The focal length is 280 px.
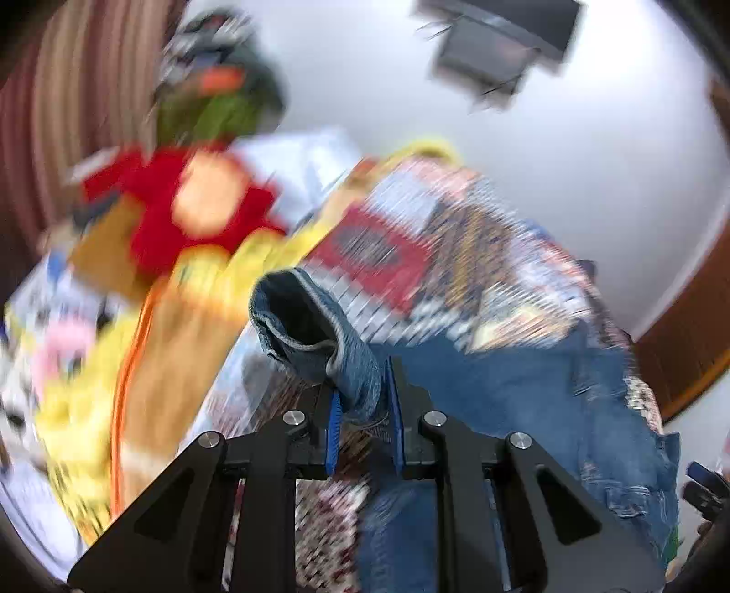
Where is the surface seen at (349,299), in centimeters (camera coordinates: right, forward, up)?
(-1.5, 32.1, -0.6)

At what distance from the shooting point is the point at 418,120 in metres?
1.171

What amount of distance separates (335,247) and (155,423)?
30.7cm

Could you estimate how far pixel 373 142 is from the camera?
51.37 inches

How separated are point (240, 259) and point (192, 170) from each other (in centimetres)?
18.2

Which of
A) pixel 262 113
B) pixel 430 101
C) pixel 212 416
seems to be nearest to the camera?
pixel 212 416

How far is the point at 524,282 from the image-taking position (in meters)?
0.409

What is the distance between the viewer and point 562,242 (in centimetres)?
133.0

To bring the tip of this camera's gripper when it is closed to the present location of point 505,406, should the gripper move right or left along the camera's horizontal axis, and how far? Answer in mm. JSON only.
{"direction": "right", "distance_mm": 150}

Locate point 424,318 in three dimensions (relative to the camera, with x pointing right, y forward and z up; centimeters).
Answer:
(7.9, 35.3, -3.1)

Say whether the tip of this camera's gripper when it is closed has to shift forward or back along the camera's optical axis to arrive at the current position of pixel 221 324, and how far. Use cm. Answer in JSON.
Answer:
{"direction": "forward", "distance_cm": 9.0}

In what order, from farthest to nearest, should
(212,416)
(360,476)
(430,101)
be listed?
1. (430,101)
2. (360,476)
3. (212,416)

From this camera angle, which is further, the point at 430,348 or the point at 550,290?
the point at 550,290

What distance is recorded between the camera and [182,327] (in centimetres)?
20.4

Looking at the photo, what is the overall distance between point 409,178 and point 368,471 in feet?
1.782

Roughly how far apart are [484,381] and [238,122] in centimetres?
150.2

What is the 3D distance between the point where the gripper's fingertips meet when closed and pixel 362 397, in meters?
0.035

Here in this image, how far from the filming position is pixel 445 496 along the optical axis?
0.048 meters

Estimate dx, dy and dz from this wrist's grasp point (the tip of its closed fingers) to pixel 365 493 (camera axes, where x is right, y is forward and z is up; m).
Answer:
(0.003, 0.070, -0.140)

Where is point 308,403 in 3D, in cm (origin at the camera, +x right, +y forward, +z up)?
(-1.7, 8.4, -3.5)

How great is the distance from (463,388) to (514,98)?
1.383m

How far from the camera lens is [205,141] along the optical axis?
100.8 centimetres

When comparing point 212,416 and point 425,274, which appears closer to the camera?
point 212,416

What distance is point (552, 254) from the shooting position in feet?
1.948

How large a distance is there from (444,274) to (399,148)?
1157 mm

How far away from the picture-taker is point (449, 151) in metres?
1.231

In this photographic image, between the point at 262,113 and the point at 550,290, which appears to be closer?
the point at 550,290
